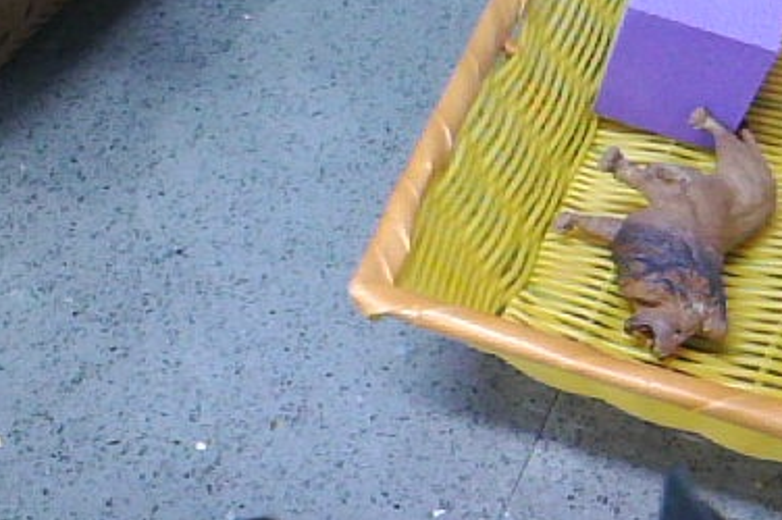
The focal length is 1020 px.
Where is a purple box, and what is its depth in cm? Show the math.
Position in the image: (708, 1)
Edges: (625, 12), (774, 59)
Span in pixels = √((774 - 625)² + (59 - 12)²) = 156 px
Real span ≈ 5.9 cm
Depth = focal length · real span / span in pixels = 1020 · 5.9 / 156 = 38.6 cm
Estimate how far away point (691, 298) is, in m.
0.351
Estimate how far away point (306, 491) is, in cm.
35.2
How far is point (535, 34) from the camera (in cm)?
41.8
